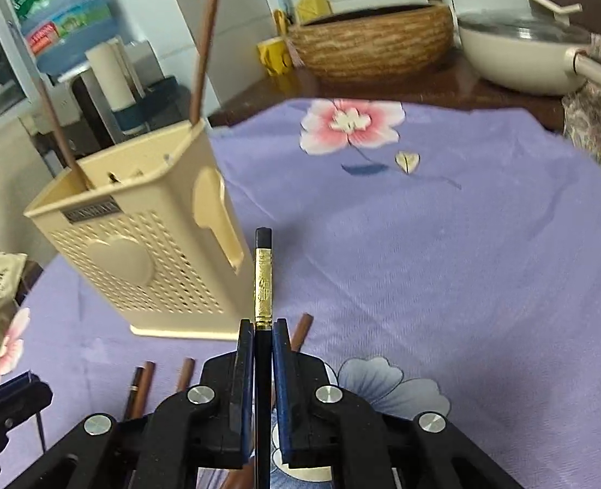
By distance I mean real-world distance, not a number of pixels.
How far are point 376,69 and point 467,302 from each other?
1.694 feet

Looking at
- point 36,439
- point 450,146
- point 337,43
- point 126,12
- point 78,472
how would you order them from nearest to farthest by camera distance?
point 78,472 → point 36,439 → point 450,146 → point 337,43 → point 126,12

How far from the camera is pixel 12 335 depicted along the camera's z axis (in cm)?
31.9

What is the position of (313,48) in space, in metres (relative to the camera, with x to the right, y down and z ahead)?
(0.036, -0.392, 0.594)

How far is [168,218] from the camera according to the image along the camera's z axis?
17.1 centimetres

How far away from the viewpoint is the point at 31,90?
2.395ft

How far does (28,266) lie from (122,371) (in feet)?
1.138

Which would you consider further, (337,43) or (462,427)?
(337,43)

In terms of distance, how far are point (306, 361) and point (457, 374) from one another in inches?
5.56

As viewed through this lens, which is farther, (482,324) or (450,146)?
(450,146)

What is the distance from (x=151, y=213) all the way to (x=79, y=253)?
0.295ft

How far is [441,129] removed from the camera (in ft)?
1.281

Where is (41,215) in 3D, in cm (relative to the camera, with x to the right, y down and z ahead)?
(-17.8, -2.0, 18.1)

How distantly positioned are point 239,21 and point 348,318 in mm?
928

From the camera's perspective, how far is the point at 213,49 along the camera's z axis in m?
0.756

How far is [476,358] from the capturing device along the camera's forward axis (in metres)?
0.188

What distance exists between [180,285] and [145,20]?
33.35 inches

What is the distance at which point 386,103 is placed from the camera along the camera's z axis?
453 millimetres

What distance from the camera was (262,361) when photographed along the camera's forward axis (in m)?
0.114

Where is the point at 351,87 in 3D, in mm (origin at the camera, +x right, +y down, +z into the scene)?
(113, -324, 642)

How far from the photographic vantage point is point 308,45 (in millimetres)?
598

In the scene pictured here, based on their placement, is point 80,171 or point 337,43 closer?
point 80,171

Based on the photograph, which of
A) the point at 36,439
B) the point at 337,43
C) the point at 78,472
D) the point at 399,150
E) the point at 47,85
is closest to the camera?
the point at 78,472
